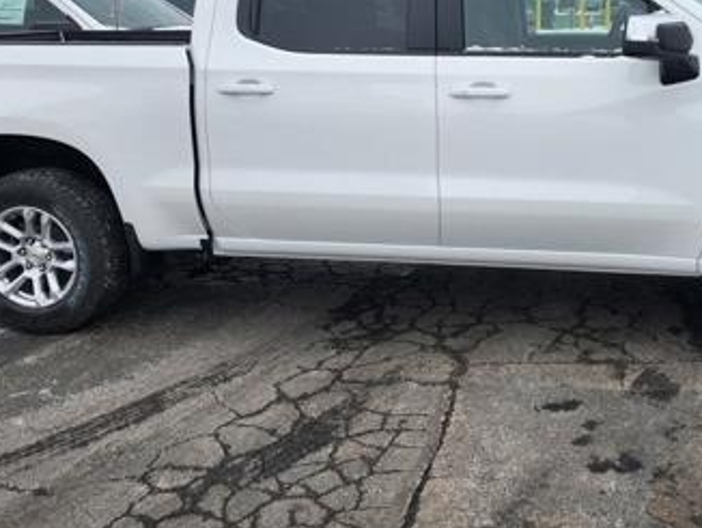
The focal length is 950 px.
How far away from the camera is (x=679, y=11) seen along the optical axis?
373cm

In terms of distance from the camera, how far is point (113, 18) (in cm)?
805

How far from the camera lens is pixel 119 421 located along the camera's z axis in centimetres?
398

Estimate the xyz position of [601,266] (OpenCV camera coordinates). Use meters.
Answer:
(1.09, 0.01, 4.06)

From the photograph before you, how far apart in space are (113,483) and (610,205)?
7.17 feet

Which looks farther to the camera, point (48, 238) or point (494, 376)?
point (48, 238)

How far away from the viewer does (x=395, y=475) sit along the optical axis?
11.0ft

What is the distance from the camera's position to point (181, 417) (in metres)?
3.96

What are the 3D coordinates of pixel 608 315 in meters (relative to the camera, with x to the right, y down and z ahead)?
(1.28, 0.26, 4.66)

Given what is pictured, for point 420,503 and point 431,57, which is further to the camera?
point 431,57

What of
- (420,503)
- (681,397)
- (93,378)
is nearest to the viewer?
(420,503)

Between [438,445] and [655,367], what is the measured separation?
3.72ft

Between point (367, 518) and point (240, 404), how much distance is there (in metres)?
1.07

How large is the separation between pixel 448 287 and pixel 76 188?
1.98 meters

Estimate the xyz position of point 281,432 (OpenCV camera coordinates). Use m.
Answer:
(-0.25, 0.63, 3.73)

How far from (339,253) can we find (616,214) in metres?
1.29

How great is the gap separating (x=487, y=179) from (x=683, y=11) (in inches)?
42.9

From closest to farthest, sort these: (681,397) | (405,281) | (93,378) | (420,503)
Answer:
(420,503) < (681,397) < (93,378) < (405,281)

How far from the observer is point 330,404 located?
12.9ft

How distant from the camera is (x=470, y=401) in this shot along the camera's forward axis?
3.85m

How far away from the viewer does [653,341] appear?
4.31m

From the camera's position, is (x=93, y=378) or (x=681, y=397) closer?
(x=681, y=397)

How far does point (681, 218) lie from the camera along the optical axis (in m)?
3.86
